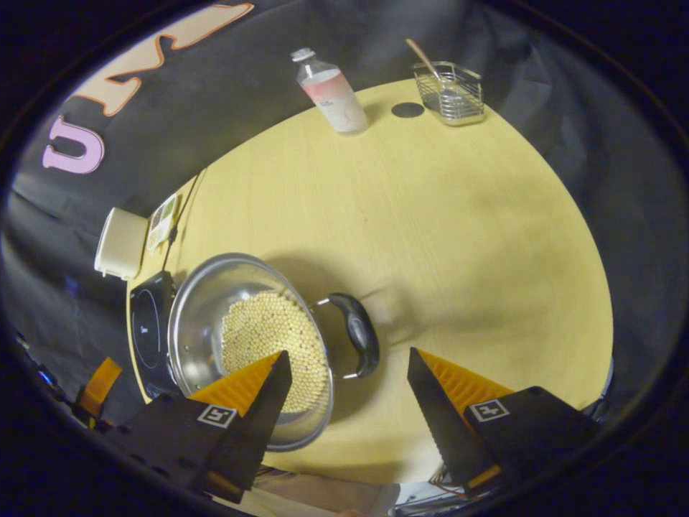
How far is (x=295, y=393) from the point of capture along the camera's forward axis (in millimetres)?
239

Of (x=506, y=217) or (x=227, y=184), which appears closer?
(x=506, y=217)

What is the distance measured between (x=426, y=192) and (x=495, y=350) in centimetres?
21.2

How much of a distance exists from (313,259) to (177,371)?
28.7 cm

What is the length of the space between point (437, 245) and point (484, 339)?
0.400 feet

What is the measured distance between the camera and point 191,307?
10.87 inches

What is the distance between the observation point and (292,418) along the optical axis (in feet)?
0.716

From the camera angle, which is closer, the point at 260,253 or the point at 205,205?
the point at 260,253

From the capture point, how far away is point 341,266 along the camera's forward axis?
0.267m

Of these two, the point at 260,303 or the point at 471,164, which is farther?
the point at 260,303

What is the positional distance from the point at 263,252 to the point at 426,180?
24.9 centimetres

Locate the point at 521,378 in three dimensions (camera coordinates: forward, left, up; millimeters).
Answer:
(150, -179, -135)

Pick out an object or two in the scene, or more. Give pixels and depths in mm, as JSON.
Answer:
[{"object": "pot", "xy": [209, 316], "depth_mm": 298}]

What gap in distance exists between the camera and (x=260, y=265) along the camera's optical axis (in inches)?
8.84

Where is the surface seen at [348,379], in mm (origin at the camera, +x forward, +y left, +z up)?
(222, -4, -151)

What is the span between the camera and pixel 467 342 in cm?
18.9

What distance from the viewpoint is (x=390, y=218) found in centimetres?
26.1

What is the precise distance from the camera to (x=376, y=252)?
0.837ft
